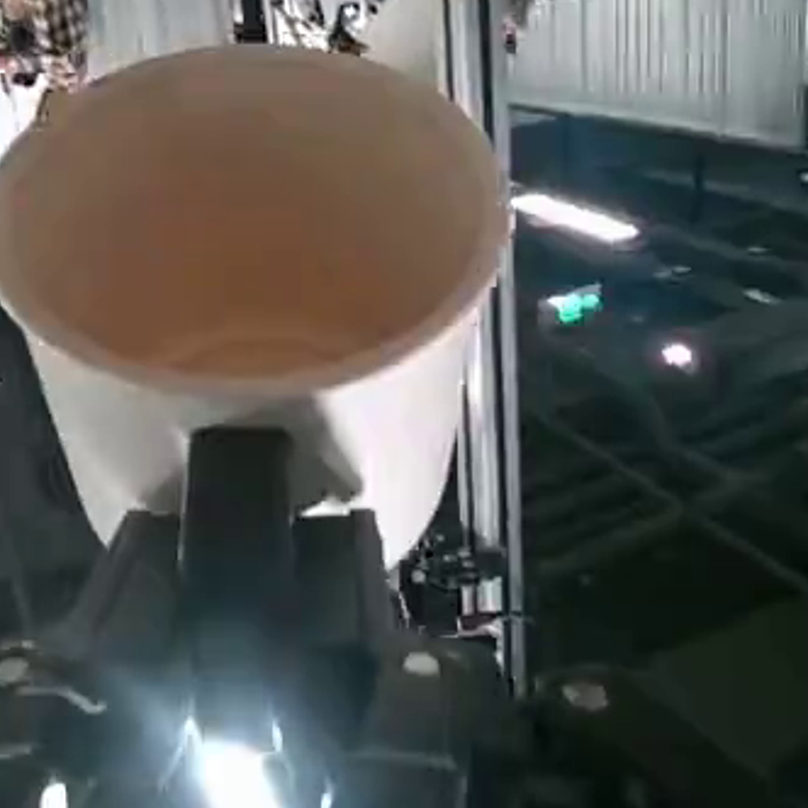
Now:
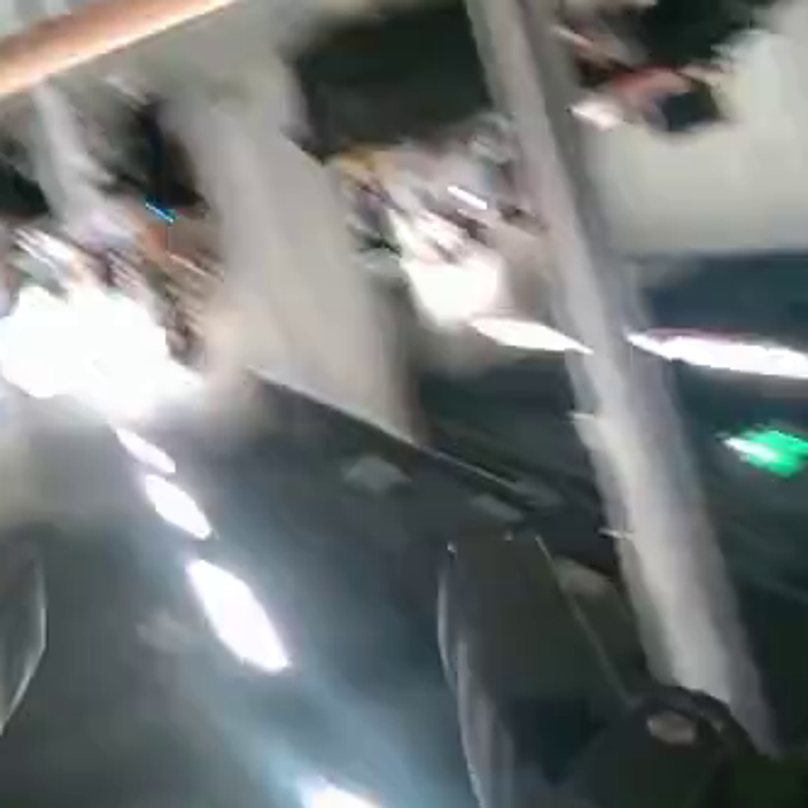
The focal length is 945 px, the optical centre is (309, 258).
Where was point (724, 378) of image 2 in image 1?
[555, 234]
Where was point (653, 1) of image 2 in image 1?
out of view
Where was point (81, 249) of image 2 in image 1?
out of view
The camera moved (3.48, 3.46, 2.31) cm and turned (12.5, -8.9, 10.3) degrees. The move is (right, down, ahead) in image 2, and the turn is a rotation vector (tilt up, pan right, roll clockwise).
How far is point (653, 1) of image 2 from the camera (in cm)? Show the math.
Same point in image 1: out of view, so can't triangulate
Depth by eye ≈ 554.6 cm
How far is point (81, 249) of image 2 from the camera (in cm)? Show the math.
Same point in image 1: out of view, so can't triangulate
Depth by eye ≈ 531.1 cm
